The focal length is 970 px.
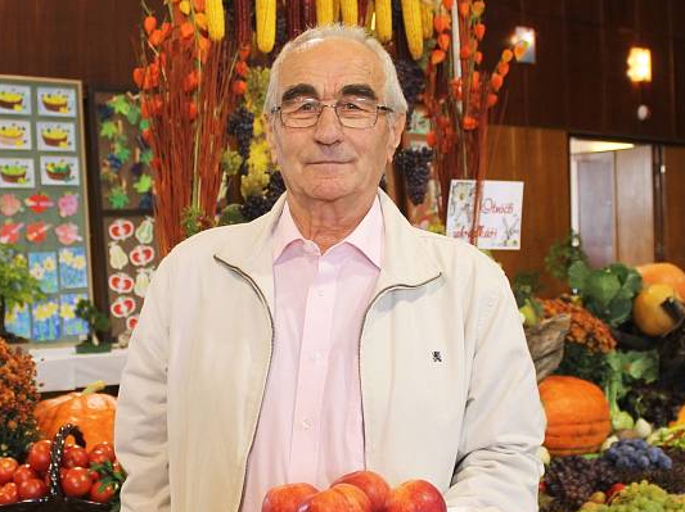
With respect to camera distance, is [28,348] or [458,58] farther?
[28,348]

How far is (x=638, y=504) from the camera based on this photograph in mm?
2345

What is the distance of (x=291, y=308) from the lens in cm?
154

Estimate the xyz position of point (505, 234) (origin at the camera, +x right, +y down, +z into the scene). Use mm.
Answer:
(498, -66, 2985)

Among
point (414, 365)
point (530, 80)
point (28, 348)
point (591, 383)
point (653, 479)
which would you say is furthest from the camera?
point (530, 80)

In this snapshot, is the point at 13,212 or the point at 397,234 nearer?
the point at 397,234

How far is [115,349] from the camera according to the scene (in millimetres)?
5727

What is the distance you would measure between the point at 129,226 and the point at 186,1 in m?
4.44

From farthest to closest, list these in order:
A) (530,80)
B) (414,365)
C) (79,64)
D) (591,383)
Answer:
(530,80) → (79,64) → (591,383) → (414,365)

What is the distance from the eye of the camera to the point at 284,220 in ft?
5.24

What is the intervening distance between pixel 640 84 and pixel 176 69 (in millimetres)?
9314

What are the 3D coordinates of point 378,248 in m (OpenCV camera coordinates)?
(0.06, -0.01, 1.56)

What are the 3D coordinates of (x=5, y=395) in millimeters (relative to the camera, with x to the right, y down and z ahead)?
(-835, 347, 2381)

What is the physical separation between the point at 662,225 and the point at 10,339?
26.8ft

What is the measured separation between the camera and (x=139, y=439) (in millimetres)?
1572

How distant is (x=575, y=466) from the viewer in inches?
108

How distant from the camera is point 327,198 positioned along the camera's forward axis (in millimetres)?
1504

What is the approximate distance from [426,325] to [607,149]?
11038 mm

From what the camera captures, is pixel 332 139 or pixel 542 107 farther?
pixel 542 107

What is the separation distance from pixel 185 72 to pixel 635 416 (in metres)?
2.08

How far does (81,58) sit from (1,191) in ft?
3.97

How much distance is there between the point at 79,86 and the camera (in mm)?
6917

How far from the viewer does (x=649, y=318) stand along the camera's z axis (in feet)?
11.6
